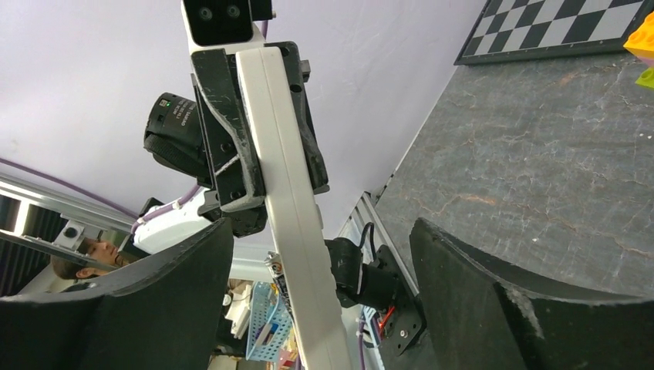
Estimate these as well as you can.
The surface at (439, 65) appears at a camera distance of 70.6 centimeters.
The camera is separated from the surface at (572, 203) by 32.8 centimeters.
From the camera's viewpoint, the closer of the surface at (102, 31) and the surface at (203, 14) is the surface at (203, 14).
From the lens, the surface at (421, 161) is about 62.5 centimeters away.
